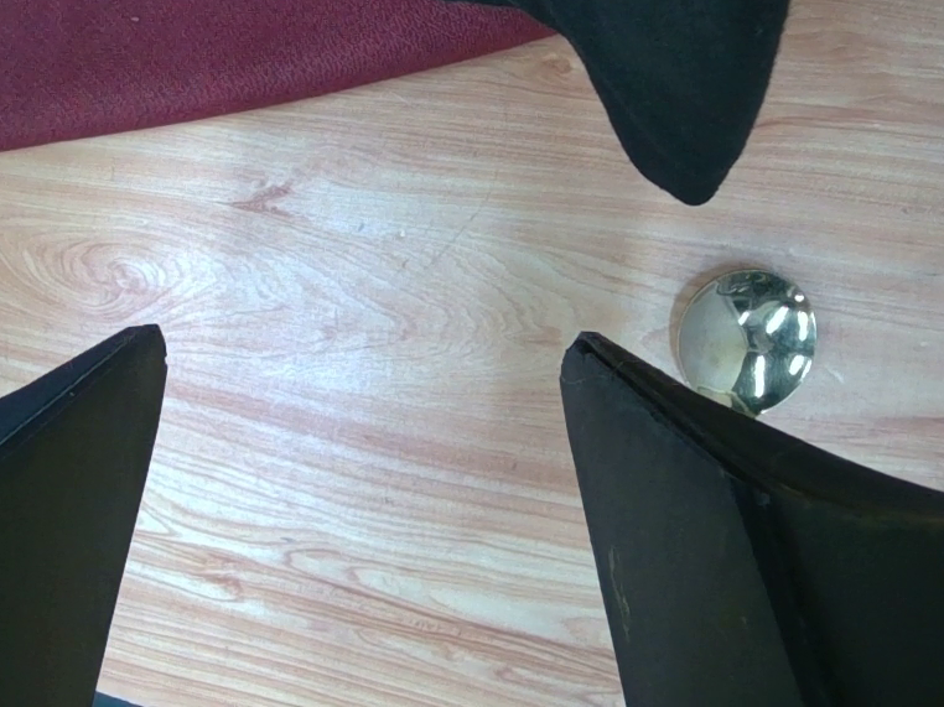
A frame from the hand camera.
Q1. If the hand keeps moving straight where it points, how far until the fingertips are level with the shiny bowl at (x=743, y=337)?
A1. 0.045 meters

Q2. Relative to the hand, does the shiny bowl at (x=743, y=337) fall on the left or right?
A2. right

